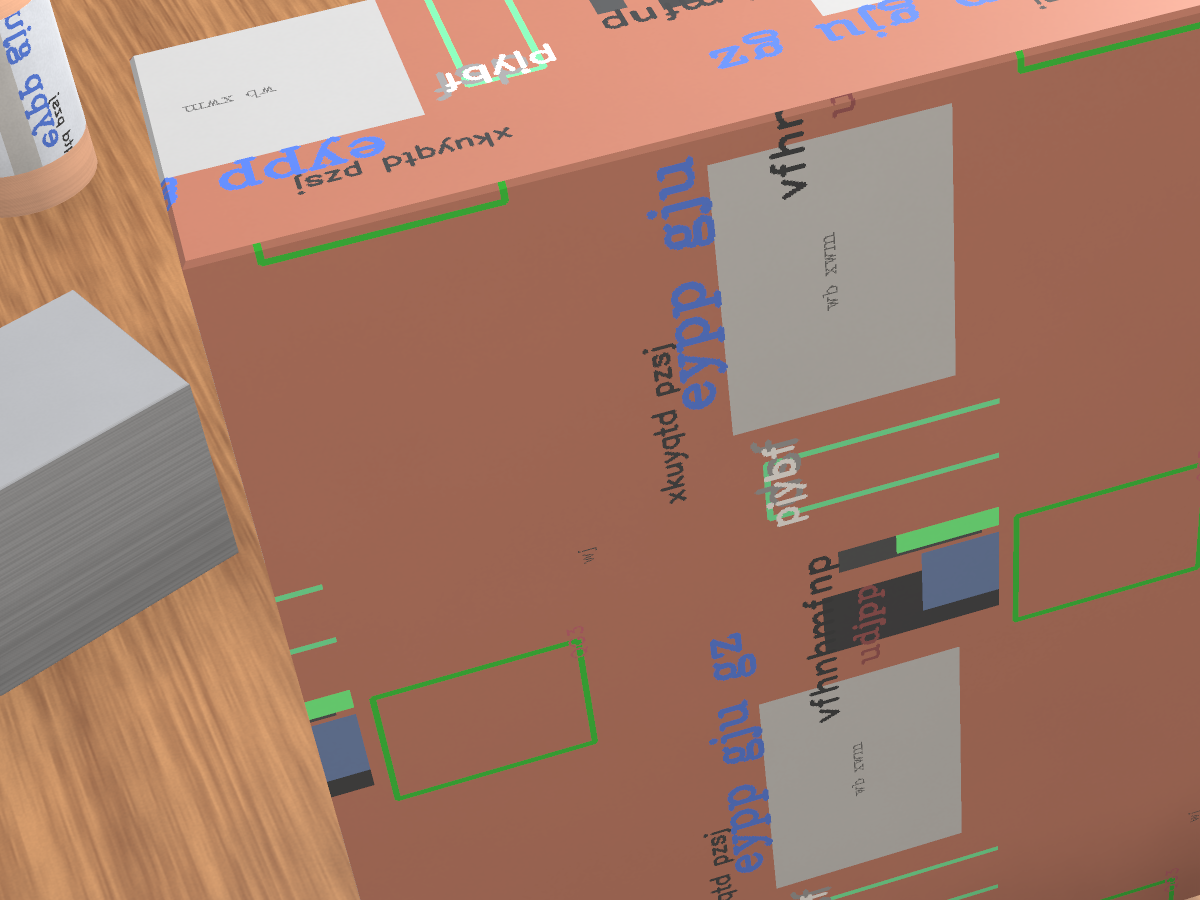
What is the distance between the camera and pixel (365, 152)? 33 cm
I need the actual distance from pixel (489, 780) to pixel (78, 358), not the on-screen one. 22 cm
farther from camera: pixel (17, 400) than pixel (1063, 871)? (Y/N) Y
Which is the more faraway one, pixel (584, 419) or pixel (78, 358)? pixel (78, 358)
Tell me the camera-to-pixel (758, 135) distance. 33 cm
